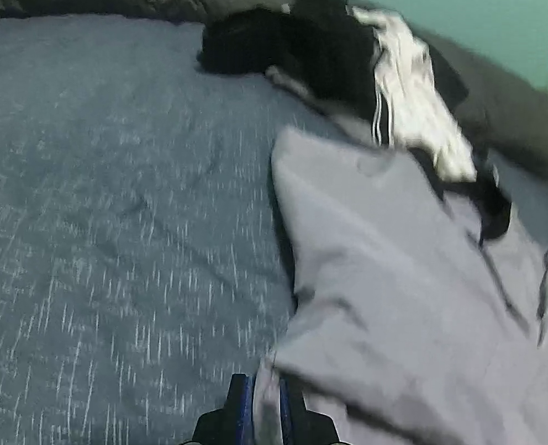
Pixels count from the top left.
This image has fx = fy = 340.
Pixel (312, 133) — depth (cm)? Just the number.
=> 38.9
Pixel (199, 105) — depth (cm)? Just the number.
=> 35.2
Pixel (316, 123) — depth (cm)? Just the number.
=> 41.7
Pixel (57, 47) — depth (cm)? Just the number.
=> 39.8
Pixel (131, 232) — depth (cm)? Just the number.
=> 19.1
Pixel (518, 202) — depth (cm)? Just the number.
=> 63.7
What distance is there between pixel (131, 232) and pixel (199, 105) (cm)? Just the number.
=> 20.9
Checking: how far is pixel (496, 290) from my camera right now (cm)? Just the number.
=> 28.2
